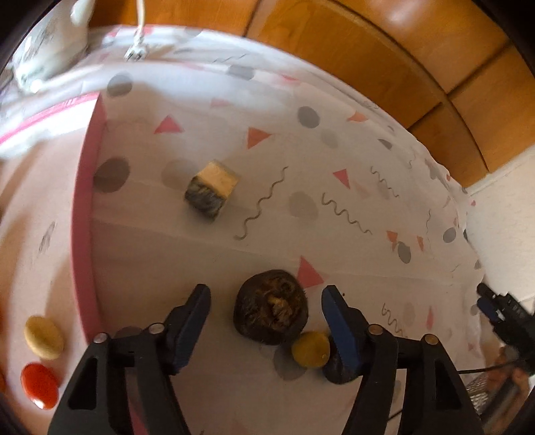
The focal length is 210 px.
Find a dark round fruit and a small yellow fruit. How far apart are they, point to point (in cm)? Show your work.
Dark round fruit: at (272, 311), depth ≈ 11.0 cm
Small yellow fruit: at (311, 348), depth ≈ 11.5 cm
Difference across the image ≈ 4.0 cm
Depth difference = 11.5 − 11.0 = 0.5 cm
Distance = √(difference across the image² + depth difference²) = √(4.0² + 0.5²) = 4.0 cm
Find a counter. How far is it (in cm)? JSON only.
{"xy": [334, 187], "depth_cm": 20.5}
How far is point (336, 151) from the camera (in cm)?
22.9
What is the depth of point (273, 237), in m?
0.155
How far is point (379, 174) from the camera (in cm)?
25.4
